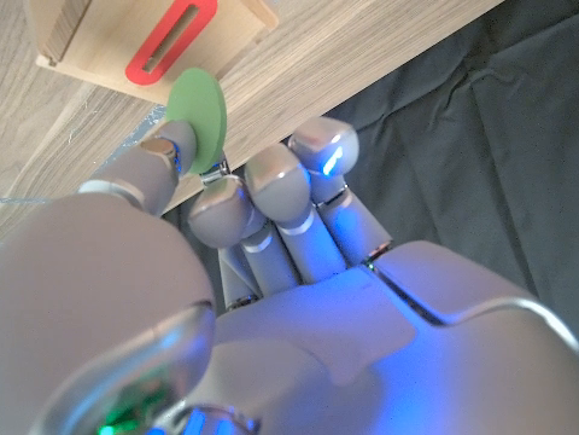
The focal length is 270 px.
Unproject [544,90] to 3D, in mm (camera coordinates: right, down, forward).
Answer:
(344, -158, 397)

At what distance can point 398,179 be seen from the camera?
0.481 meters

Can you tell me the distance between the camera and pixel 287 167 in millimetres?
84

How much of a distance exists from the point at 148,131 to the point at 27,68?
138mm

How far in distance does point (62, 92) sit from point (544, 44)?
588 millimetres

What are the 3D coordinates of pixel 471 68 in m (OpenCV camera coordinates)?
(0.268, -0.203, 0.427)

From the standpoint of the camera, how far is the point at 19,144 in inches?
11.22

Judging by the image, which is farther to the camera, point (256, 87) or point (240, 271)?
point (256, 87)

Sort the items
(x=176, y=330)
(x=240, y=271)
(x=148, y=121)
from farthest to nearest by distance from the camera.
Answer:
(x=148, y=121) > (x=240, y=271) > (x=176, y=330)

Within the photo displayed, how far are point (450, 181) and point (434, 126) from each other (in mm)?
85

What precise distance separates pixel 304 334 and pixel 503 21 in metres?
0.527

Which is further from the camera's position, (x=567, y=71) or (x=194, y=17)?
(x=567, y=71)

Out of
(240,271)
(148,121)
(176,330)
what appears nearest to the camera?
(176,330)

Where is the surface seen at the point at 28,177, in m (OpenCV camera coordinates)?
(-0.357, -0.051, 0.341)

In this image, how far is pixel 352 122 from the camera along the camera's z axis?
1.644 ft

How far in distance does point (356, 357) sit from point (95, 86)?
0.320 metres

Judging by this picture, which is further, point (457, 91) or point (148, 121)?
point (457, 91)

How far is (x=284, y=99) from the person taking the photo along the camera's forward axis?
402 millimetres

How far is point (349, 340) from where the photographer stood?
0.219 feet

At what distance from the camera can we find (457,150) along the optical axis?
44.2 cm

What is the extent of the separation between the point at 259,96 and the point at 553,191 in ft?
1.389

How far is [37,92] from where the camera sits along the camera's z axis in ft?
0.776

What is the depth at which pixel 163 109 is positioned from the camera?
32.0cm
